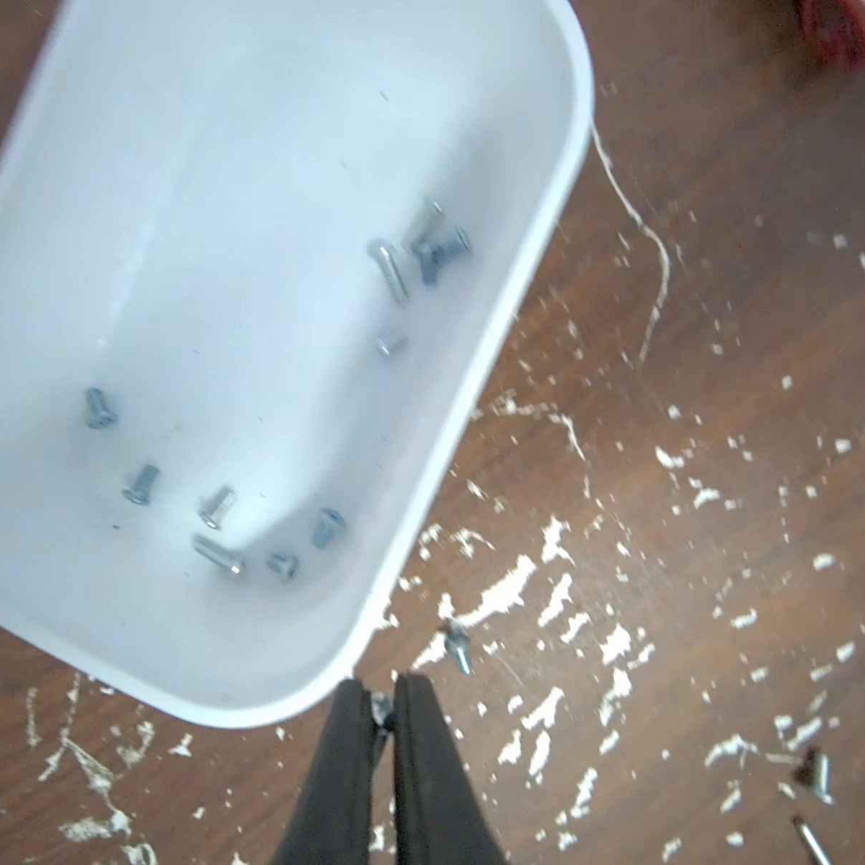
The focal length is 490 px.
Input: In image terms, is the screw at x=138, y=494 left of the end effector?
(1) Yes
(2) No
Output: 1
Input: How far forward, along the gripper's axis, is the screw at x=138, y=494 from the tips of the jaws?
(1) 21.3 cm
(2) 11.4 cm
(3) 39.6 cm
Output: 2
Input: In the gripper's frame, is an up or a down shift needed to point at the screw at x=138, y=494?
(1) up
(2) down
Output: 2
